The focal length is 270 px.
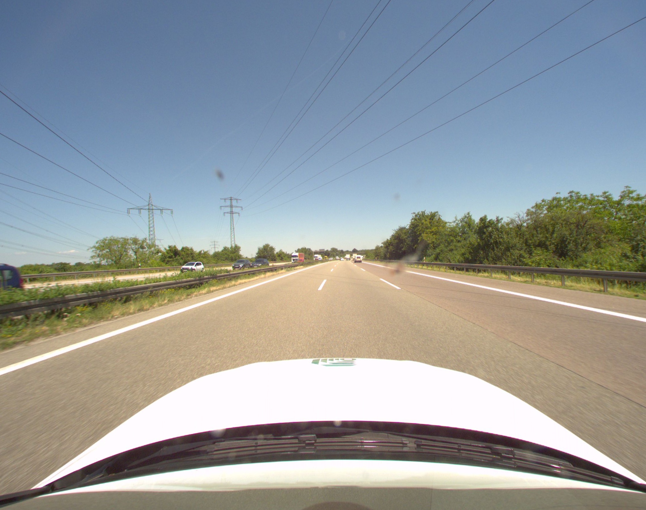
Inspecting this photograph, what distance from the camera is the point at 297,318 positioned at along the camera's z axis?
22.5 feet

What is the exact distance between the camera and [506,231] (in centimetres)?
2429

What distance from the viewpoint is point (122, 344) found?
5083 millimetres

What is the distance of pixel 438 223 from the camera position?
45.7 meters

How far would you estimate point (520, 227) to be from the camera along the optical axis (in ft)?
82.7

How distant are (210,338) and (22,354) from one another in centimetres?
293

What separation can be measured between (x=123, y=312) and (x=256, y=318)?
4.37 m

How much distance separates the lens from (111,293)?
9017 millimetres

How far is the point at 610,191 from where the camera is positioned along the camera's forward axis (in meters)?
31.5

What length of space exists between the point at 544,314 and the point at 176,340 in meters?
8.27

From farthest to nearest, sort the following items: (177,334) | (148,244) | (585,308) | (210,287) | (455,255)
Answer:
1. (148,244)
2. (455,255)
3. (210,287)
4. (585,308)
5. (177,334)

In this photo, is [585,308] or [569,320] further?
[585,308]

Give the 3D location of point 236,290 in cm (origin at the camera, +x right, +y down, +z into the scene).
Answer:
(-417, 170, 1347)

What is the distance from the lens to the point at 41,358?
451cm

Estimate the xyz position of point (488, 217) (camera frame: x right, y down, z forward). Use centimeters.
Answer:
(1613, -360, 2615)

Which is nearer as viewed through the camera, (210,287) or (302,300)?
(302,300)

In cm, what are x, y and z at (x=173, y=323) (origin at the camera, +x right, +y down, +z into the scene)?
(-358, 164, 669)

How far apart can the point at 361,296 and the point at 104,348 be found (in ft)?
24.9

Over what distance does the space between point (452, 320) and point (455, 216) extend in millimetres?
34431

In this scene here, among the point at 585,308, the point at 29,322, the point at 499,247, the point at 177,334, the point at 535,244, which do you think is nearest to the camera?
the point at 177,334

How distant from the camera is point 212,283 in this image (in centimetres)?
1544

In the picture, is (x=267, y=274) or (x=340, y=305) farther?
(x=267, y=274)

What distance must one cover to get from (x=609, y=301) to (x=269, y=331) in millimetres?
9839
